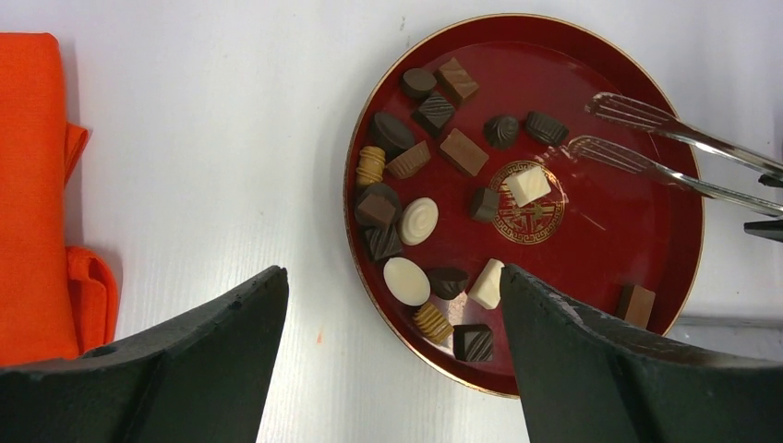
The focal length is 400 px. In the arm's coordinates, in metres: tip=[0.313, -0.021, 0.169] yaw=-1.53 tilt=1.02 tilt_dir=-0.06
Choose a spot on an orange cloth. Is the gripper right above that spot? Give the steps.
Orange cloth: pixel (58, 323)
Going straight down, the gripper lands at: (365, 274)
Offset right in the image ~ -0.194 m
Offset up in the image ~ -0.030 m
Image right, in the arm's axes = (cos(yaw), sin(yaw)) = (cos(-1.53), sin(-1.53)) = (0.041, -0.999)
Image up, in the arm's axes = (-sin(yaw), cos(yaw)) = (0.999, 0.041)
Move = offset right * image right + offset up * image up = -0.194 * (0.041, -0.999) + (-0.030) * (0.999, 0.041) = (-0.038, 0.193) m
Goal = tip + move = (0.313, -0.021) + (-0.038, 0.193) = (0.275, 0.172) m
Length of the move = sqrt((-0.038)**2 + 0.193**2) = 0.197 m
Lined up (within 0.02 m)? 0.197 >= 0.02, so no
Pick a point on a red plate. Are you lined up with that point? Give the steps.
Red plate: pixel (608, 234)
Going straight down, the gripper lands at: (365, 274)
Offset right in the image ~ 0.210 m
Offset up in the image ~ 0.031 m
Image right, in the arm's axes = (cos(yaw), sin(yaw)) = (cos(-1.53), sin(-1.53)) = (0.041, -0.999)
Image up, in the arm's axes = (-sin(yaw), cos(yaw)) = (0.999, 0.041)
Move = offset right * image right + offset up * image up = 0.210 * (0.041, -0.999) + 0.031 * (0.999, 0.041) = (0.040, -0.209) m
Goal = tip + move = (0.313, -0.021) + (0.040, -0.209) = (0.353, -0.230) m
Length of the move = sqrt(0.040**2 + (-0.209)**2) = 0.213 m
Lined up (within 0.02 m)? 0.213 >= 0.02, so no
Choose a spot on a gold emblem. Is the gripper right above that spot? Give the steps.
Gold emblem: pixel (525, 223)
Going straight down, the gripper lands at: (365, 274)
Offset right in the image ~ 0.134 m
Offset up in the image ~ 0.040 m
Image right, in the arm's axes = (cos(yaw), sin(yaw)) = (cos(-1.53), sin(-1.53)) = (0.041, -0.999)
Image up, in the arm's axes = (-sin(yaw), cos(yaw)) = (0.999, 0.041)
Move = offset right * image right + offset up * image up = 0.134 * (0.041, -0.999) + 0.040 * (0.999, 0.041) = (0.045, -0.132) m
Goal = tip + move = (0.313, -0.021) + (0.045, -0.132) = (0.358, -0.153) m
Length of the move = sqrt(0.045**2 + (-0.132)**2) = 0.139 m
Lined up (within 0.02 m)? 0.139 >= 0.02, so no
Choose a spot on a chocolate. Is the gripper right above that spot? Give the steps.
Chocolate: pixel (461, 151)
Going straight down, the gripper lands at: (365, 274)
Offset right in the image ~ 0.074 m
Offset up in the image ~ 0.092 m
Image right, in the arm's axes = (cos(yaw), sin(yaw)) = (cos(-1.53), sin(-1.53)) = (0.041, -0.999)
Image up, in the arm's axes = (-sin(yaw), cos(yaw)) = (0.999, 0.041)
Move = offset right * image right + offset up * image up = 0.074 * (0.041, -0.999) + 0.092 * (0.999, 0.041) = (0.095, -0.070) m
Goal = tip + move = (0.313, -0.021) + (0.095, -0.070) = (0.408, -0.091) m
Length of the move = sqrt(0.095**2 + (-0.070)**2) = 0.118 m
Lined up (within 0.02 m)? 0.118 >= 0.02, so no
